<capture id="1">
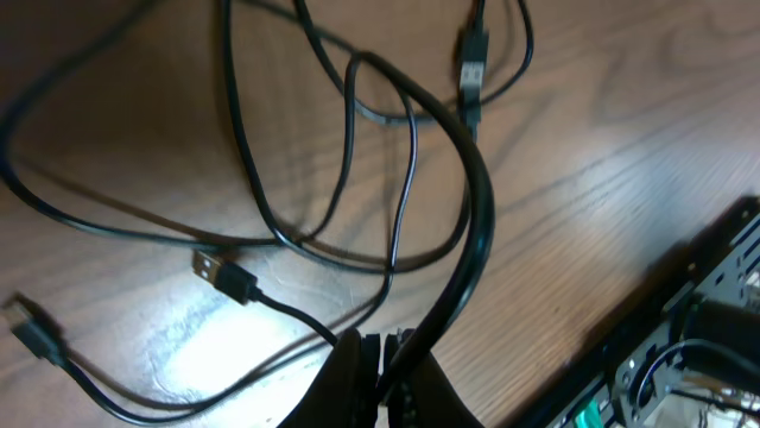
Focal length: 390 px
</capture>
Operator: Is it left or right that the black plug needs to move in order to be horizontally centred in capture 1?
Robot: Right
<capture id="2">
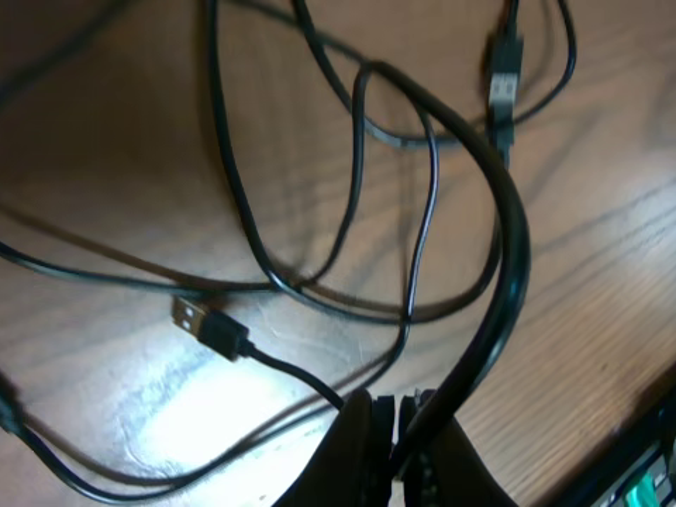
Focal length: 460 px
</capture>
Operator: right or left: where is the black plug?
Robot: Left
